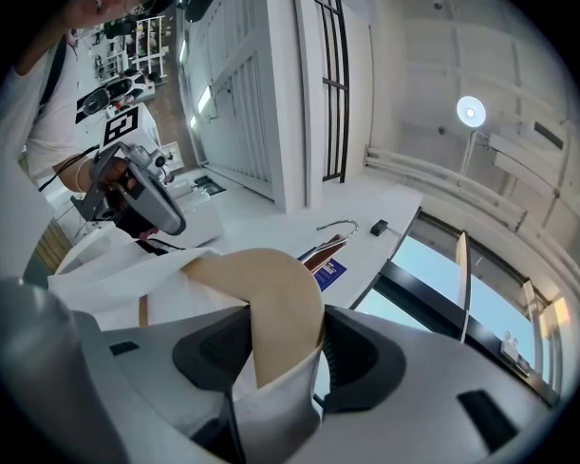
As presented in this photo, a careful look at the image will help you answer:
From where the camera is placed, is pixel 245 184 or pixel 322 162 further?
pixel 245 184

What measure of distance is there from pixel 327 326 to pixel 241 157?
3.008 metres

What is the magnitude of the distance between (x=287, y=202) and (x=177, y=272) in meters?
1.465

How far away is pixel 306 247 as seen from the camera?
3.658 feet

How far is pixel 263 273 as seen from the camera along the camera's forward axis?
0.099 metres

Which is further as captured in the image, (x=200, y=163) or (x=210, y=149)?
(x=200, y=163)

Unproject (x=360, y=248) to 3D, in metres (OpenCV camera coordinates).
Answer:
(0.548, 0.125, 1.052)

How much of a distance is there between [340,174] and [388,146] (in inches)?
58.61

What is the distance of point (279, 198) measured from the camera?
5.156 ft

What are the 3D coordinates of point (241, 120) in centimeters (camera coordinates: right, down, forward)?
(-78.8, -182.0, 194.9)

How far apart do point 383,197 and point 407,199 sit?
42.4cm

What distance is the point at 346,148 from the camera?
1.974 m

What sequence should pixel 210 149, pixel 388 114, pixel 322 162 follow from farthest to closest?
pixel 210 149 > pixel 388 114 > pixel 322 162

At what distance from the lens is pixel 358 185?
7.078 ft

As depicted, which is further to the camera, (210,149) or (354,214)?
(210,149)

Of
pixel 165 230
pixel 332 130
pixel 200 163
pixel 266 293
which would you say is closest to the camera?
pixel 266 293

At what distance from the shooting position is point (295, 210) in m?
1.622

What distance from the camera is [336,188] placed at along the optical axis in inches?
81.57

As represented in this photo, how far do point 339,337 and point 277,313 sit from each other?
0.039 metres

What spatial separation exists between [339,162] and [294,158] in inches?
44.02

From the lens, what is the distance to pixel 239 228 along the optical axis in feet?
4.674

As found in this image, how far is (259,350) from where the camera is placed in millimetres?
71

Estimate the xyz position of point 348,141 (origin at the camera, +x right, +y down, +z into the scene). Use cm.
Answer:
(98.2, -151.2, 208.4)
